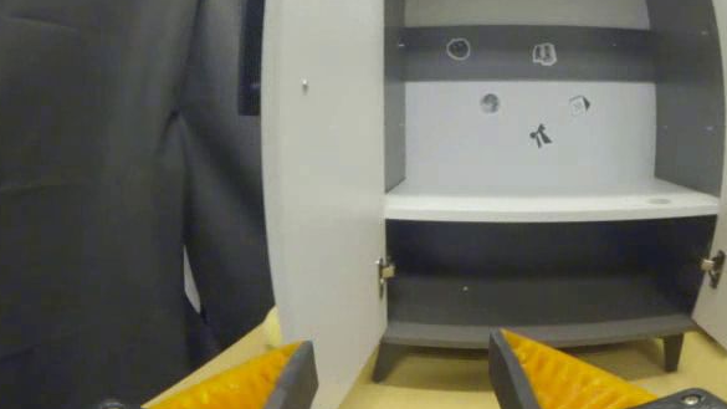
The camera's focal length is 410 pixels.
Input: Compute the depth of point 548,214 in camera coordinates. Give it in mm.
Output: ~471 millimetres
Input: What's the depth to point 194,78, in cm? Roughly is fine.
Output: ~100 centimetres
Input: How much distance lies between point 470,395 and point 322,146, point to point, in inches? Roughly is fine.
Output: ~20 inches
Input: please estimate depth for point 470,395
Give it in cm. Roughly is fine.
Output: ~56 centimetres
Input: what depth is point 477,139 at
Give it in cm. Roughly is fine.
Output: ~73 centimetres
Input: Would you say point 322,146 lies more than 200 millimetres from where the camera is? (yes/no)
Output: yes
